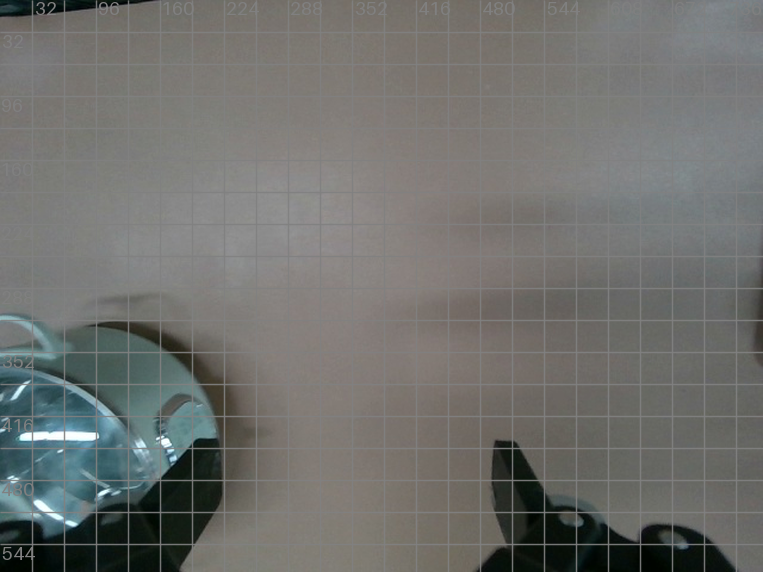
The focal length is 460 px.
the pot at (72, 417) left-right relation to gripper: left
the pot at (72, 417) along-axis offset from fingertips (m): 0.290
